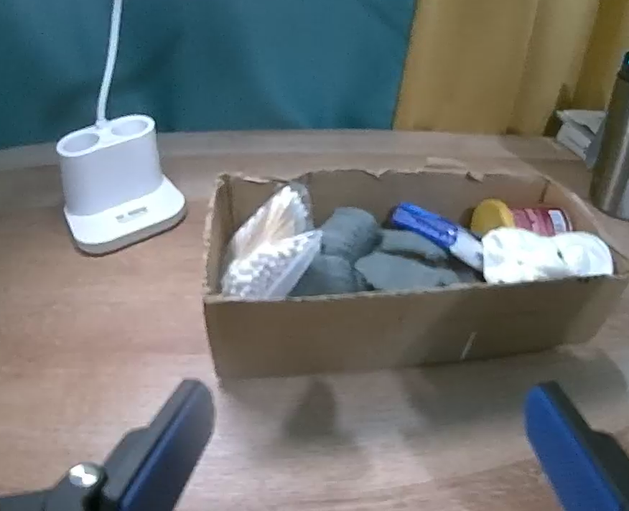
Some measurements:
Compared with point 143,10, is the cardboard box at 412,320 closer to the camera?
Yes.
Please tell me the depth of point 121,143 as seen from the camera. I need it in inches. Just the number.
13
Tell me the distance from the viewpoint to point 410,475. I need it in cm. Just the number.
20
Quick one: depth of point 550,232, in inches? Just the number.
11
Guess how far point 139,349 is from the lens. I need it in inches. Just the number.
10
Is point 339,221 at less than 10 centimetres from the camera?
No.
